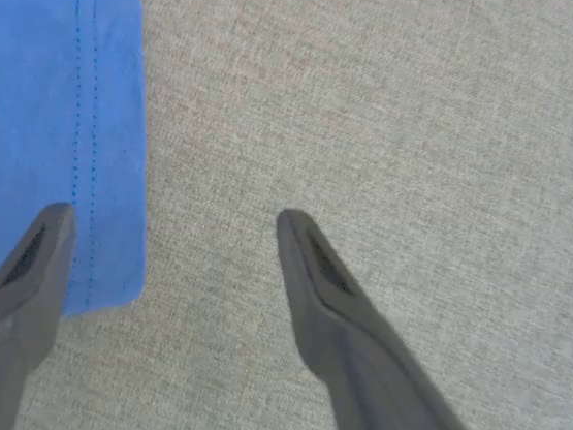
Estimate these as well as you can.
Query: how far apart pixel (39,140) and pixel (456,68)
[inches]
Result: 5.4
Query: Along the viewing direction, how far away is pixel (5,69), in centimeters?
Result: 12.1
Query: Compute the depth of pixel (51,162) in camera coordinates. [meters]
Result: 0.125
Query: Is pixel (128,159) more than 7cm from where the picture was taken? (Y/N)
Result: Y
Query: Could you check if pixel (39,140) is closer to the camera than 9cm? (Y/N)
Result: N
